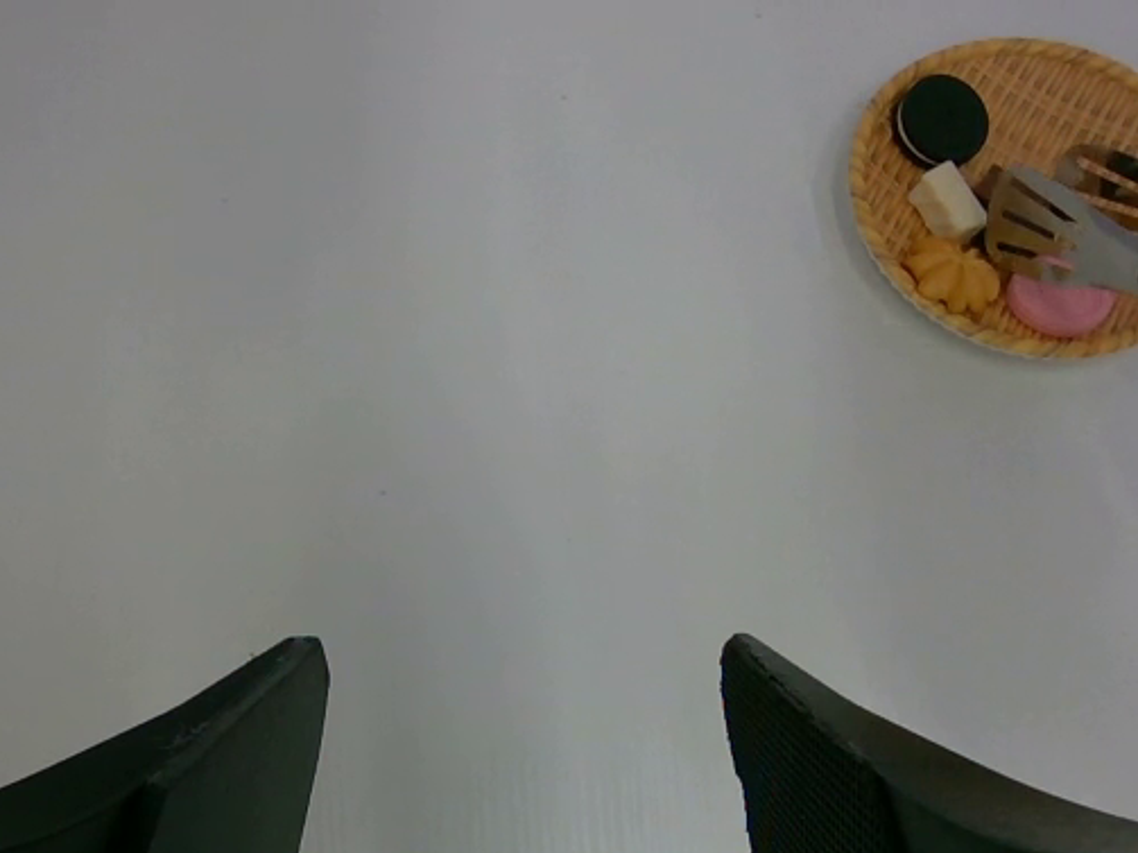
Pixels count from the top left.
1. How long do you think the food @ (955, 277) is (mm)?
Roughly 43 mm.
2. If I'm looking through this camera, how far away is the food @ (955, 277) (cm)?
Roughly 39.7 cm.
